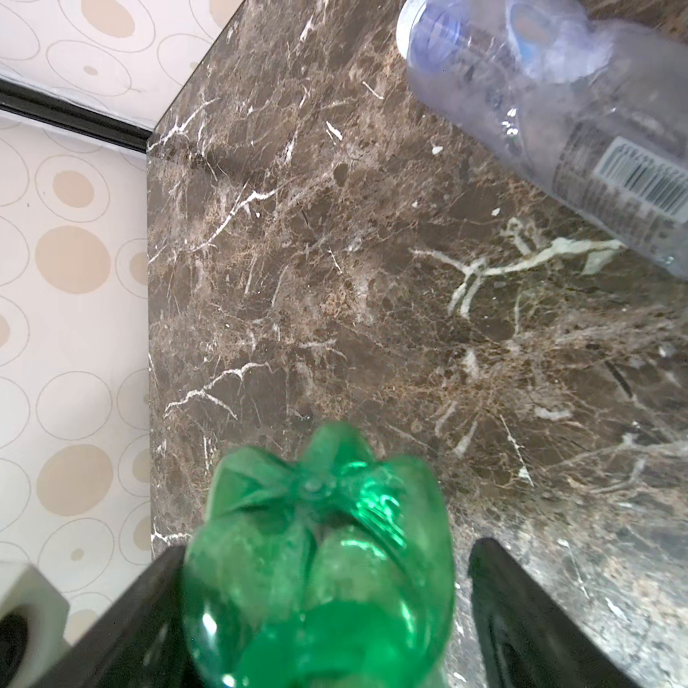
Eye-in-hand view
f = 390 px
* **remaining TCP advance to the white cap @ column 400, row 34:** 7.5 in.
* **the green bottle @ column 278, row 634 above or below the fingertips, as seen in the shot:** Below.
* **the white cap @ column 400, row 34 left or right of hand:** Right.
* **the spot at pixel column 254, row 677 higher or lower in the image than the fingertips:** Lower.
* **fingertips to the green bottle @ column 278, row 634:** 0.9 in.
